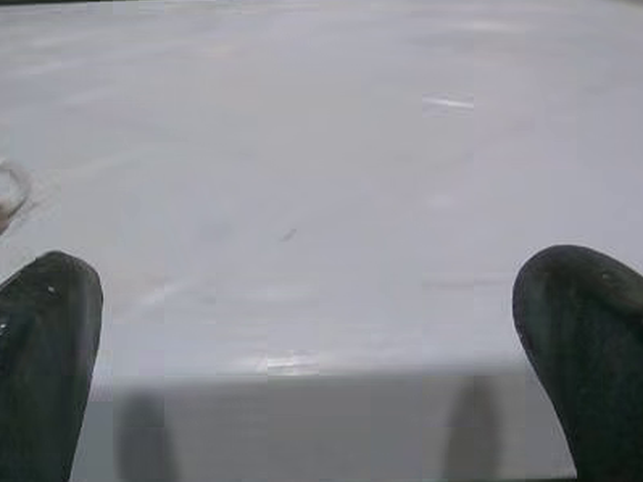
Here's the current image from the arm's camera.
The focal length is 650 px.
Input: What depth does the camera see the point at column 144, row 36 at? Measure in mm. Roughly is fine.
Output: 642 millimetres.
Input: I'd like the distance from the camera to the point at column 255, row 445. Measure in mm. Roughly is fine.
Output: 169 millimetres.
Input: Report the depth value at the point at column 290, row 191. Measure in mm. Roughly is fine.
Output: 266 millimetres.
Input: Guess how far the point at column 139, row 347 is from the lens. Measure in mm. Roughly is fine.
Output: 172 millimetres.
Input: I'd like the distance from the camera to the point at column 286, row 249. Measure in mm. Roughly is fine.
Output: 221 millimetres.
